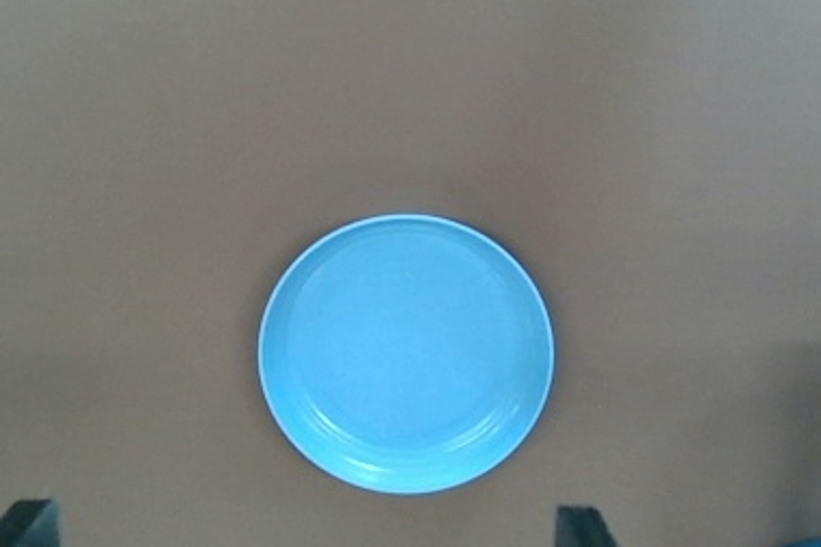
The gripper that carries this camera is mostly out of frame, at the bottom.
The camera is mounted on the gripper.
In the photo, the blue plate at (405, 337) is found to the right of the gripper.
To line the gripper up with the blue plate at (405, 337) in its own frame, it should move 3.9 cm to the right and 7.0 cm down.
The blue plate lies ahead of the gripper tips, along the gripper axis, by 41.4 cm.
